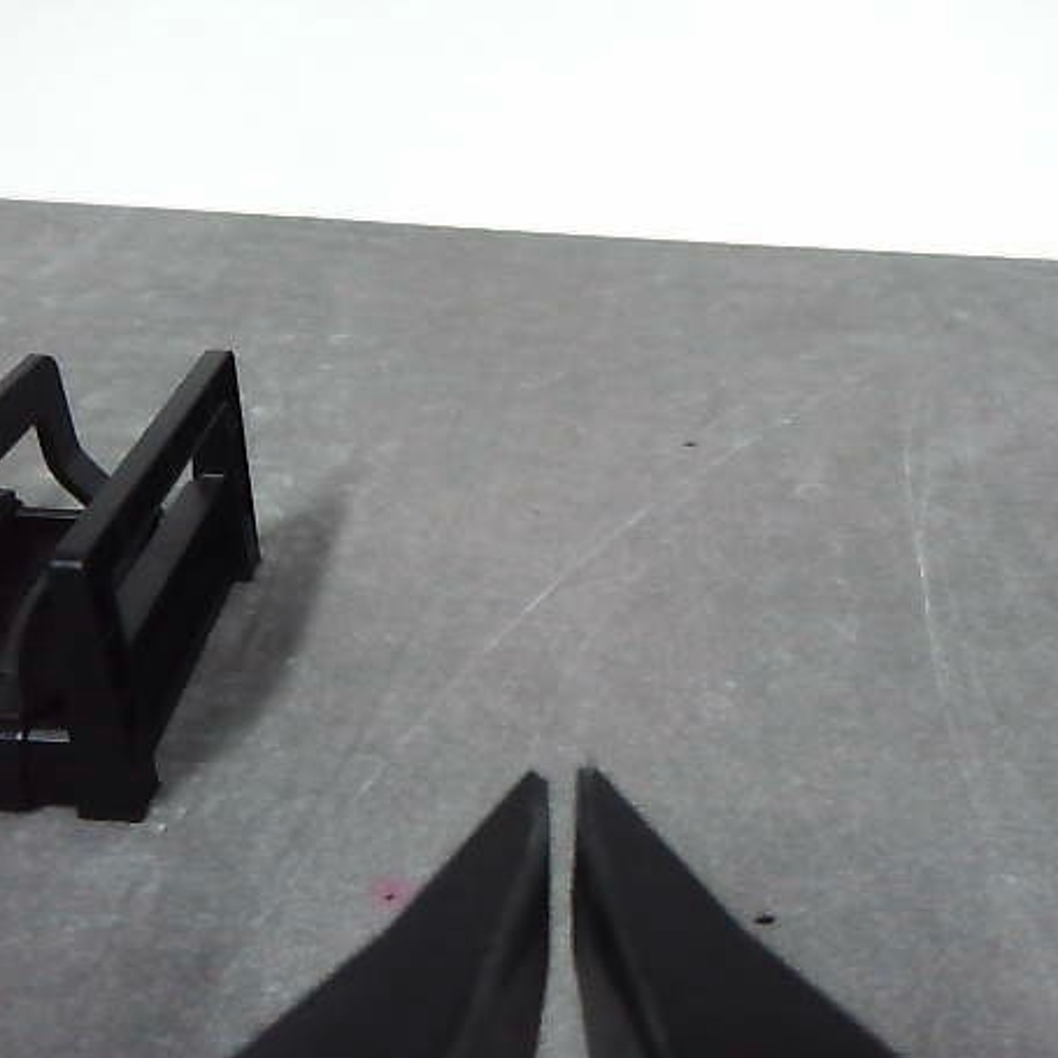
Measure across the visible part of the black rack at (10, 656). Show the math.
Physical size ~ 12.9 cm
Edge pixels: (24, 807), (27, 358)
Apparent size = sqrt((27 - 24)**2 + (807 - 358)**2) = 449 px
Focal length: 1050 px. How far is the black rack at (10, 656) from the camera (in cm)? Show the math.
Depth = focal length * physical size / apparent size = 1050 * 12.9 / 449 = 30.2 cm
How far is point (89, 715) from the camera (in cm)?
24.8
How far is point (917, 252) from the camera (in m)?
0.699
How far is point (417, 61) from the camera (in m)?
0.643
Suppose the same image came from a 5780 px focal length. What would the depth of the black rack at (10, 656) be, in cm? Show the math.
Depth = focal length * physical size / apparent size = 5780 * 12.9 / 449 = 166.1 cm
